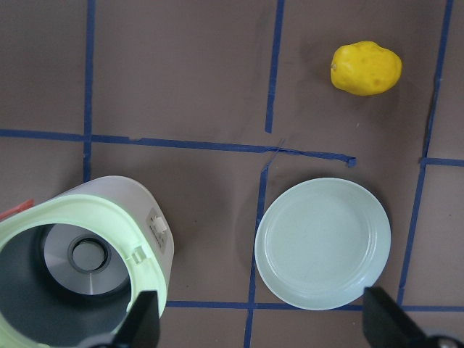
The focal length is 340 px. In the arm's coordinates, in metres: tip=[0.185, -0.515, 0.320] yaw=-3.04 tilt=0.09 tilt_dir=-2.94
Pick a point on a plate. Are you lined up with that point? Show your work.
Plate: at (324, 237)
Spot straight below the gripper: (223, 191)
Gap right in the image ~ 0.146 m
Gap up in the image ~ -0.073 m
Image right, in the arm's axes = (cos(yaw), sin(yaw)) = (cos(-3.04), sin(-3.04)) = (-0.995, -0.101)
Image up, in the arm's axes = (-sin(yaw), cos(yaw)) = (0.101, -0.995)
Move = gap right * image right + gap up * image up = 0.146 * (-0.995, -0.101) + (-0.073) * (0.101, -0.995) = (-0.153, 0.058) m
Goal = tip + move = (0.185, -0.515) + (-0.153, 0.058) = (0.032, -0.457) m
Distance to move = sqrt((-0.153)**2 + 0.058**2) = 0.164 m
Lined up (within 0.02 m)? 0.164 >= 0.02, so no
